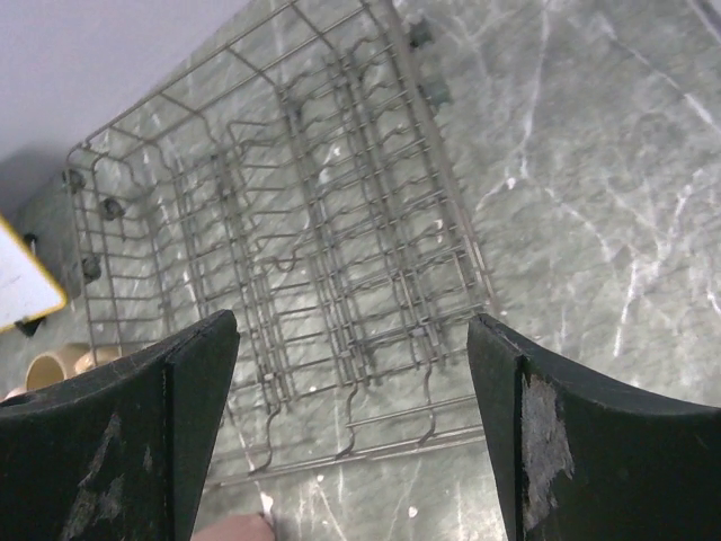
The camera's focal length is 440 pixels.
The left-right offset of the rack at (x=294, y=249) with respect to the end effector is 84 mm to the left.
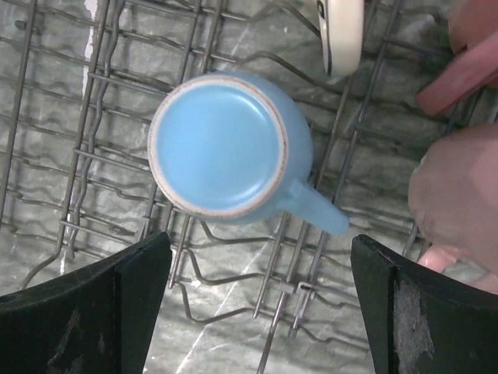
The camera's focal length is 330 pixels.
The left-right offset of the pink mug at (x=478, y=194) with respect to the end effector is 88 mm to the right.
